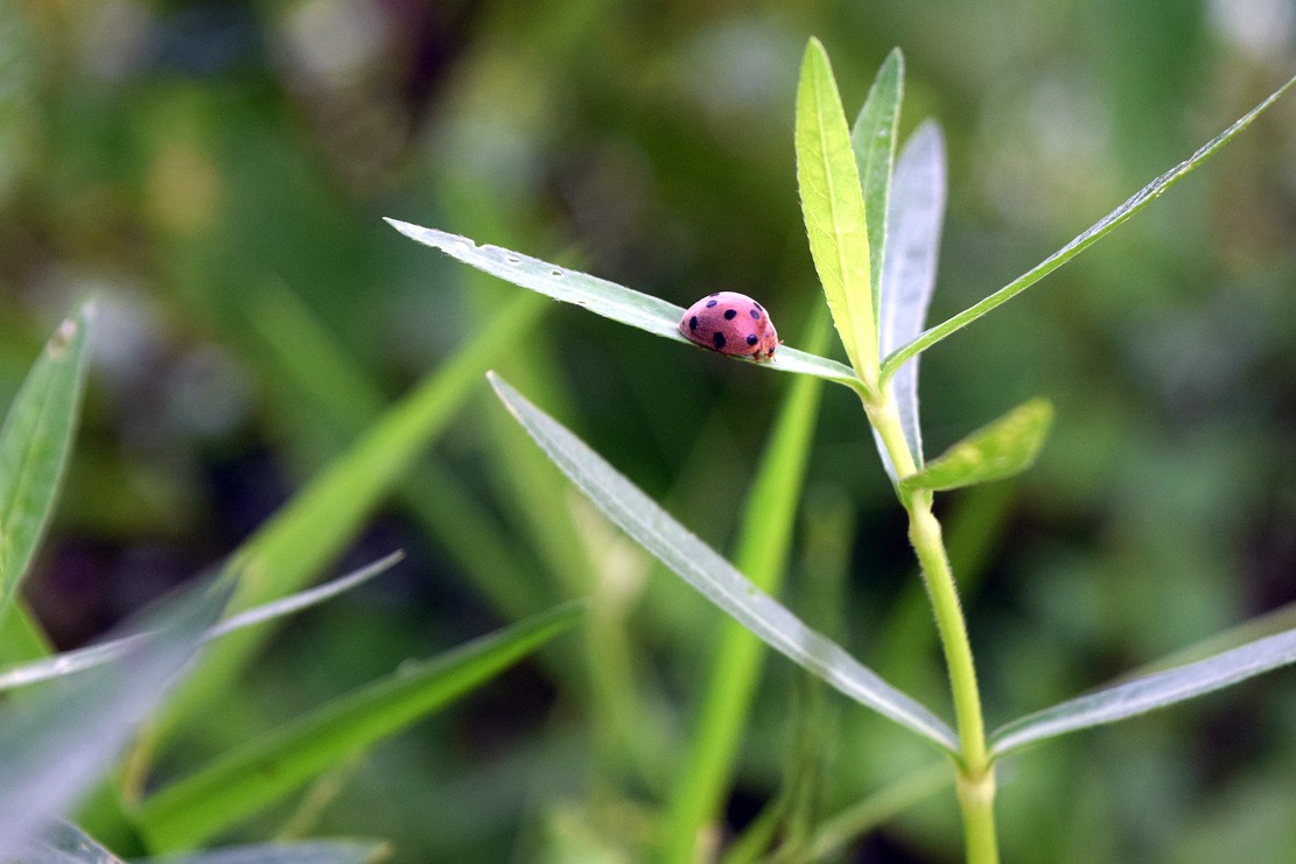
Need to know how long the green foliage at pixel (717, 571) is before moving on. Answer in cm. Tell me briefly.

About 4 cm.

Need the grass blade at pixel (599, 295)'s length. Answer in cm. Tell me briefly.

3 cm, roughly.

How far does the camera sit from the ladybug's shell at pixel (730, 325) (cm)? Tell me briefly.

Somewhere near 13 cm.

